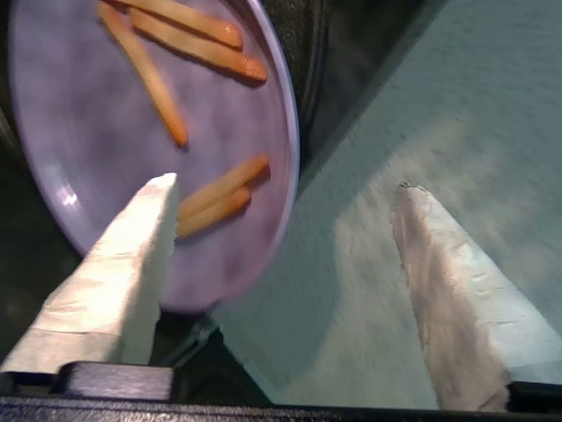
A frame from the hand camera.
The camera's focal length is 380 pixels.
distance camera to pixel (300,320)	10.9 in.
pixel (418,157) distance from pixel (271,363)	7.8 in.
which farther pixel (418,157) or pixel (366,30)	Pixel (418,157).
